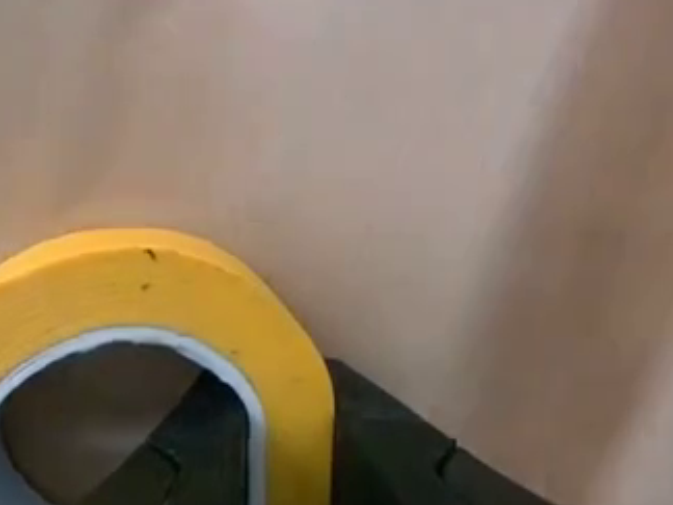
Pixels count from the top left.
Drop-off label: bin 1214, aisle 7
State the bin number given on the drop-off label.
The bin number is 1214.

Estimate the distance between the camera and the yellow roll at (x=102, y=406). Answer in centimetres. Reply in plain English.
9.9 cm or so.

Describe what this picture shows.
A roll of yellow tape with a pale inner core sits in front of a dark angular object, against a blurry pinkish-tan surface.

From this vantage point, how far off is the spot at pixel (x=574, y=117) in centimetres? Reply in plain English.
Its depth is about 12.5 cm.

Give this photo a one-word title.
Tape

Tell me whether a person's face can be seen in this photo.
No, it can't.

